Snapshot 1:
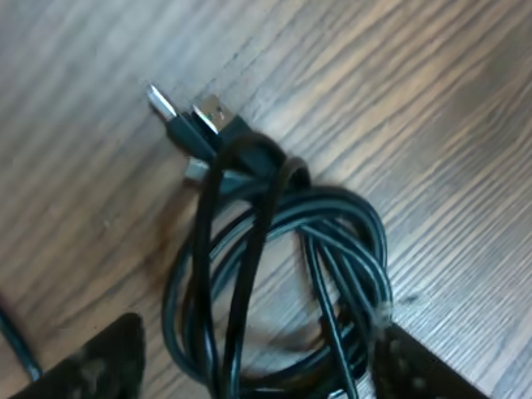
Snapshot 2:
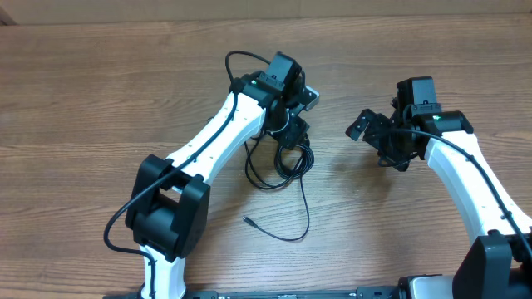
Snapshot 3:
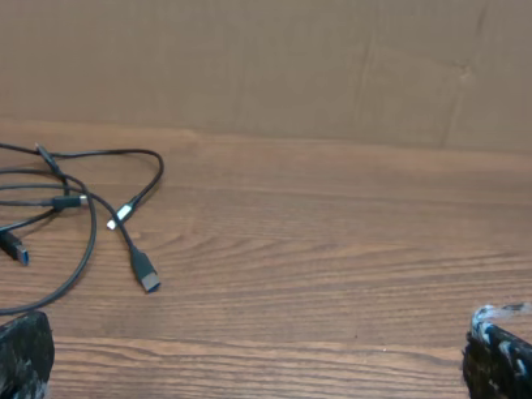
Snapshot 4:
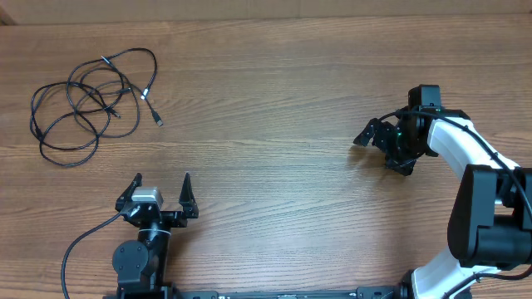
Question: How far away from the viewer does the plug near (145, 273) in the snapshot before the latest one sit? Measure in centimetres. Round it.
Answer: About 34 cm from the camera.

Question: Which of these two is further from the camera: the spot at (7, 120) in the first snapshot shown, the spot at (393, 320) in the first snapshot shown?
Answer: The farther one is the spot at (393, 320) in the first snapshot shown.

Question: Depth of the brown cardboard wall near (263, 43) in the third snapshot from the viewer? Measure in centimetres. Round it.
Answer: It's roughly 55 cm from the lens.

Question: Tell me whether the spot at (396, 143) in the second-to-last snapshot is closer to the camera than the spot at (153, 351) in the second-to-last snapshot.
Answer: No

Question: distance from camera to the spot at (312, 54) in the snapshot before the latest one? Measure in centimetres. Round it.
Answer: I'd estimate 56 cm.

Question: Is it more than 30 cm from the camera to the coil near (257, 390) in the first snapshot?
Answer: No

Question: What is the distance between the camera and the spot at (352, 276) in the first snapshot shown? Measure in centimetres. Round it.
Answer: Approximately 18 cm.

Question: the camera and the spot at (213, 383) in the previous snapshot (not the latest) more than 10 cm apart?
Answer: Yes

